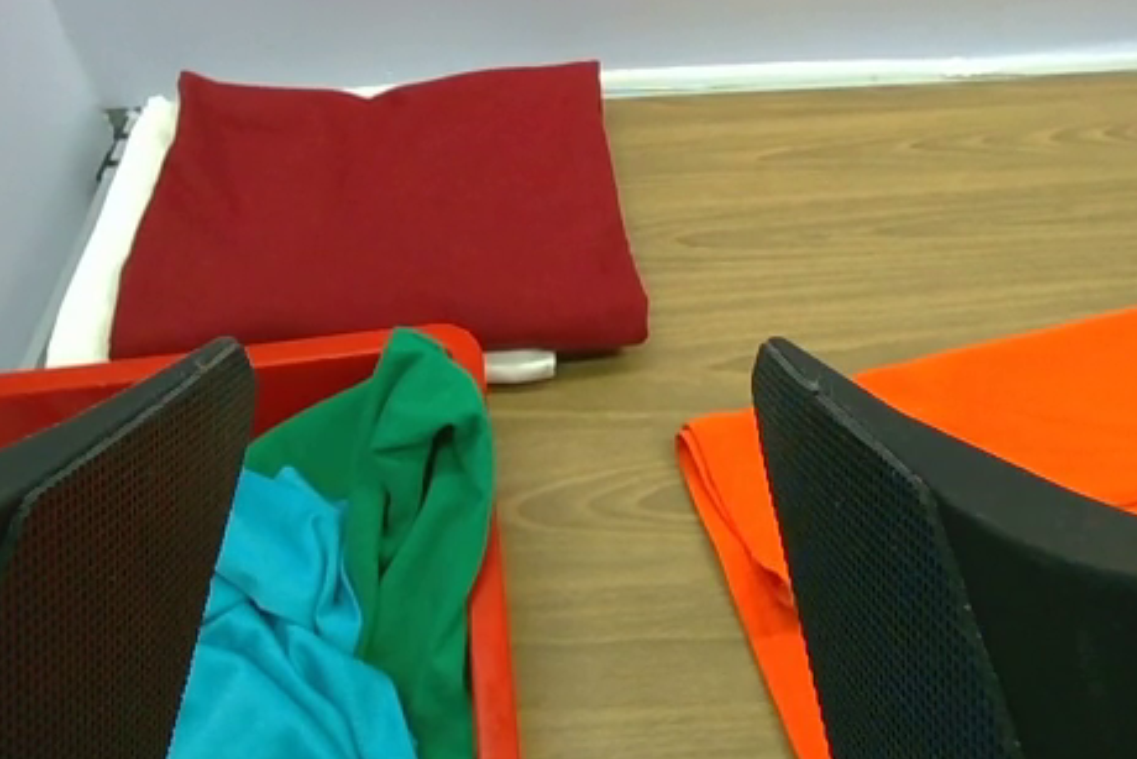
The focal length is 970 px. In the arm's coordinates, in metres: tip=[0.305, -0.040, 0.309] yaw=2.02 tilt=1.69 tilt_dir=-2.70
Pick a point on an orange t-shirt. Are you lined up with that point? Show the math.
Orange t-shirt: pixel (1101, 404)
Spot straight below the gripper: below the picture
Offset right in the picture ~ 0.271 m
Offset up in the picture ~ 0.194 m
Picture right, in the arm's axes = (cos(yaw), sin(yaw)) = (cos(2.02), sin(2.02)) = (-0.434, 0.901)
Picture up, in the arm's axes = (-sin(yaw), cos(yaw)) = (-0.901, -0.434)
Move = offset right * picture right + offset up * picture up = 0.271 * (-0.434, 0.901) + 0.194 * (-0.901, -0.434) = (-0.292, 0.160) m
New position = tip + move = (0.305, -0.040) + (-0.292, 0.160) = (0.013, 0.120) m
Length of the move = sqrt((-0.292)**2 + 0.160**2) = 0.333 m
Lined up (within 0.02 m)? 0.333 >= 0.02, so no
